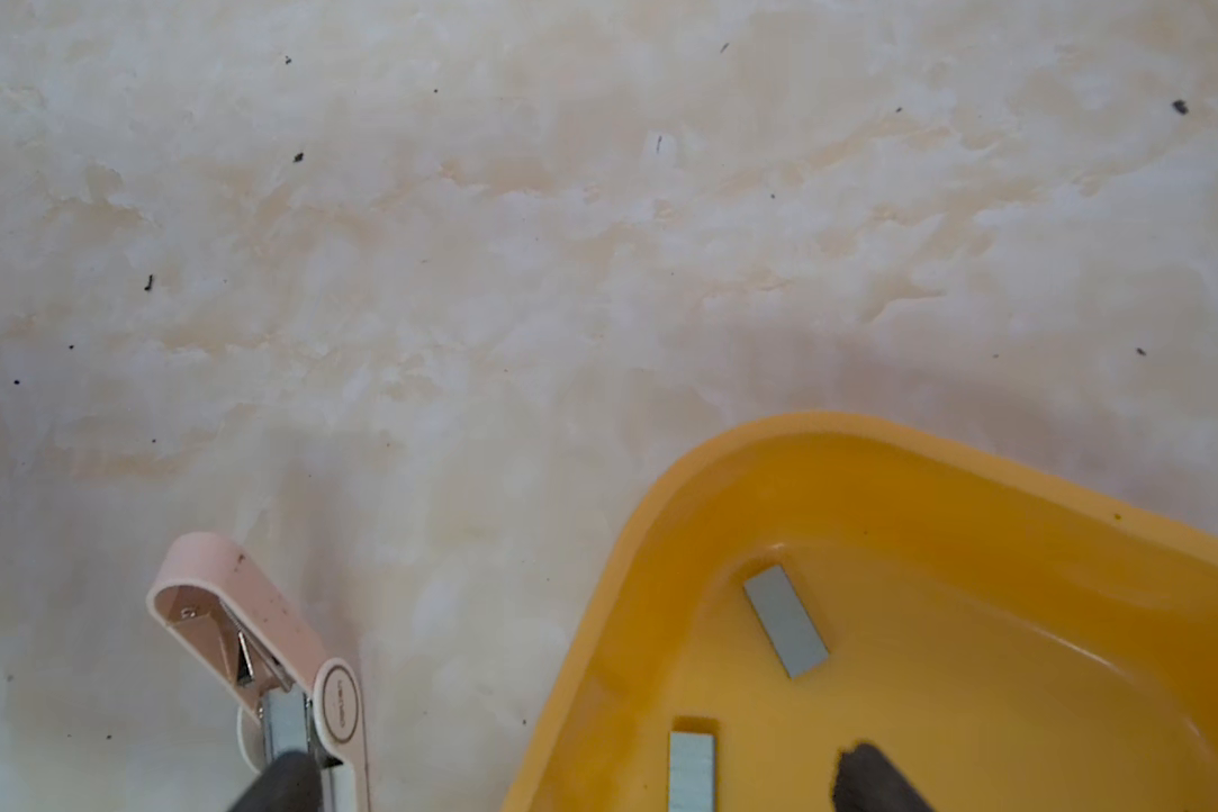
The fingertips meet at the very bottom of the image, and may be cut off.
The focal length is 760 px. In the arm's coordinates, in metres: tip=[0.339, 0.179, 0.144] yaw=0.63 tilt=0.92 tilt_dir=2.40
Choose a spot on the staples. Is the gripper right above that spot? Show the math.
Staples: pixel (689, 786)
Where the gripper would land: (678, 754)
Error right in the image ≈ 0.002 m
Error up in the image ≈ -0.008 m
Image right, in the arm's axes = (cos(yaw), sin(yaw)) = (cos(0.63), sin(0.63)) = (0.808, 0.589)
Image up, in the arm's axes = (-sin(yaw), cos(yaw)) = (-0.589, 0.808)
Move = error right * image right + error up * image up = 0.002 * (0.808, 0.589) + (-0.008) * (-0.589, 0.808) = (0.006, -0.005) m
New position = tip + move = (0.339, 0.179) + (0.006, -0.005) = (0.345, 0.174) m
Length of the move = sqrt(0.006^2 + (-0.005)^2) = 0.008 m
Lined up (within 0.02 m)? 0.008 < 0.02, so yes
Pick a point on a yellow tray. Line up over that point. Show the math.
Yellow tray: pixel (647, 547)
Where the gripper would land: (678, 754)
Error right in the image ≈ 0.001 m
Error up in the image ≈ 0.041 m
Image right, in the arm's axes = (cos(yaw), sin(yaw)) = (cos(0.63), sin(0.63)) = (0.808, 0.589)
Image up, in the arm's axes = (-sin(yaw), cos(yaw)) = (-0.589, 0.808)
Move = error right * image right + error up * image up = 0.001 * (0.808, 0.589) + 0.041 * (-0.589, 0.808) = (-0.023, 0.034) m
New position = tip + move = (0.339, 0.179) + (-0.023, 0.034) = (0.316, 0.213) m
Length of the move = sqrt((-0.023)^2 + 0.034^2) = 0.041 m
Lined up to begin with (within 0.02 m)? 0.041 >= 0.02, so no
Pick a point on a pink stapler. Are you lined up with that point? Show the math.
Pink stapler: pixel (268, 710)
Where the gripper would land: (678, 754)
Error right in the image ≈ -0.117 m
Error up in the image ≈ 0.011 m
Image right, in the arm's axes = (cos(yaw), sin(yaw)) = (cos(0.63), sin(0.63)) = (0.808, 0.589)
Image up, in the arm's axes = (-sin(yaw), cos(yaw)) = (-0.589, 0.808)
Move = error right * image right + error up * image up = -0.117 * (0.808, 0.589) + 0.011 * (-0.589, 0.808) = (-0.101, -0.060) m
New position = tip + move = (0.339, 0.179) + (-0.101, -0.060) = (0.238, 0.119) m
Length of the move = sqrt((-0.101)^2 + (-0.060)^2) = 0.117 m
Lined up (within 0.02 m)? 0.117 >= 0.02, so no
